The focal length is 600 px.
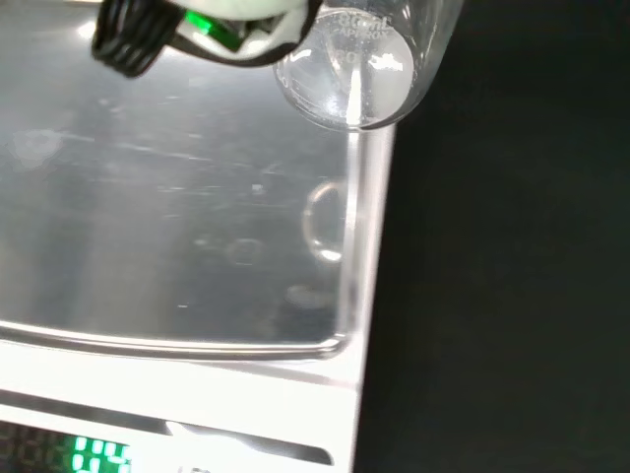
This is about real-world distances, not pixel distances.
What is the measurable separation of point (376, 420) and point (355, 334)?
57 mm

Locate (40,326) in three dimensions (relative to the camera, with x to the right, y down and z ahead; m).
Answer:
(-0.100, 0.032, 0.220)

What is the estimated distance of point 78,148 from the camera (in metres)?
0.25

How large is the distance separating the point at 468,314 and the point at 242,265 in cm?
10.5

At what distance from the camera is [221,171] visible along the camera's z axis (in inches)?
9.47

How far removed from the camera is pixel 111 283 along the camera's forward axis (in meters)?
0.23

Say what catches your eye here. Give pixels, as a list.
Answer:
- beaker (369, 70)

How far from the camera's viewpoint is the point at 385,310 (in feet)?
0.88

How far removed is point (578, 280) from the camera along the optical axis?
26.7 centimetres

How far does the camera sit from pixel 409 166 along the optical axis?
28.1cm

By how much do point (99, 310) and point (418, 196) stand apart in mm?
146

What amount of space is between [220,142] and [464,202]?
0.11m

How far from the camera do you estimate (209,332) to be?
0.719 feet

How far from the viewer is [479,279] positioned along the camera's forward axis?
0.884 ft

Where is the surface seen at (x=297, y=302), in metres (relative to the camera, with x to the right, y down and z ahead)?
(-0.007, 0.024, 0.221)
